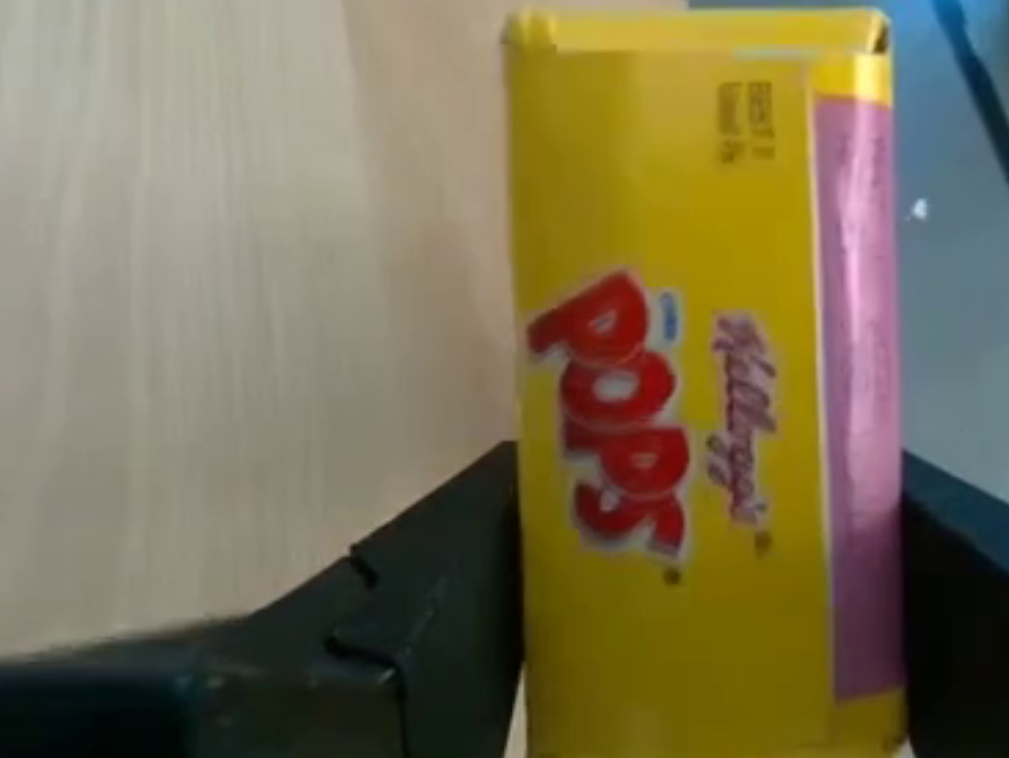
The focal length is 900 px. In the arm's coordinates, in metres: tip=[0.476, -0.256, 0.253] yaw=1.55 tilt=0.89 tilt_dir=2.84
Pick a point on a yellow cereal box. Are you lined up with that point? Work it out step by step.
Yellow cereal box: at (701, 122)
Where the gripper would land, going straight down: (708, 474)
Offset right in the picture ≈ -0.016 m
Offset up in the picture ≈ 0.021 m
Picture right, in the arm's axes = (cos(yaw), sin(yaw)) = (cos(1.55), sin(1.55)) = (0.021, 1.000)
Picture up, in the arm's axes = (-sin(yaw), cos(yaw)) = (-1.000, 0.021)
Move = offset right × picture right + offset up × picture up = -0.016 × (0.021, 1.000) + 0.021 × (-1.000, 0.021) = (-0.021, -0.016) m
New position = tip + move = (0.476, -0.256) + (-0.021, -0.016) = (0.455, -0.272) m
Distance to move = √((-0.021)² + (-0.016)²) = 0.026 m
Lined up (within 0.02 m)? 0.026 ≥ 0.02, so no
